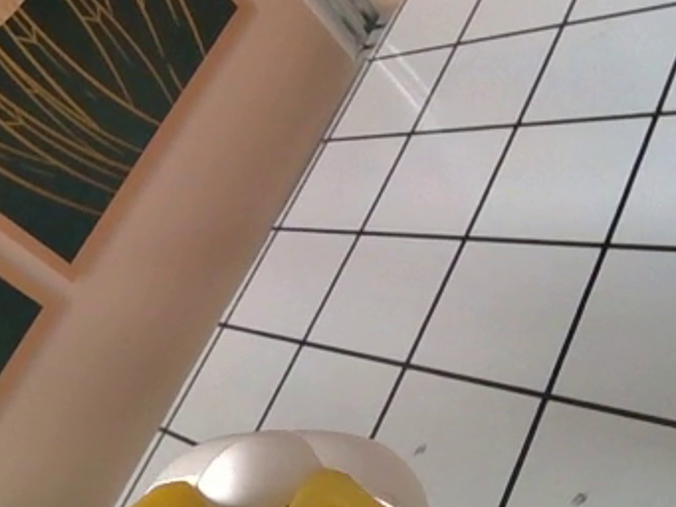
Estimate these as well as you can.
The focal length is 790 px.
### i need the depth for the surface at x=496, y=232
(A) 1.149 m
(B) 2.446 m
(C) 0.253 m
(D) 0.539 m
D

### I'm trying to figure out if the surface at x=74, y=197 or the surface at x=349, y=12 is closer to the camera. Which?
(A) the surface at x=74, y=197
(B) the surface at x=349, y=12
A

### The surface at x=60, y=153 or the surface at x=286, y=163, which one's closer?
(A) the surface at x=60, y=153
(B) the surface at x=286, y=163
A

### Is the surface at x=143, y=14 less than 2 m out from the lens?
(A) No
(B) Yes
B

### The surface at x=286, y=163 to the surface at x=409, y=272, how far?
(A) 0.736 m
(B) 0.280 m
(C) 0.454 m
B

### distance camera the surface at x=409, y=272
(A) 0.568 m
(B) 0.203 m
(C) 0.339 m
A

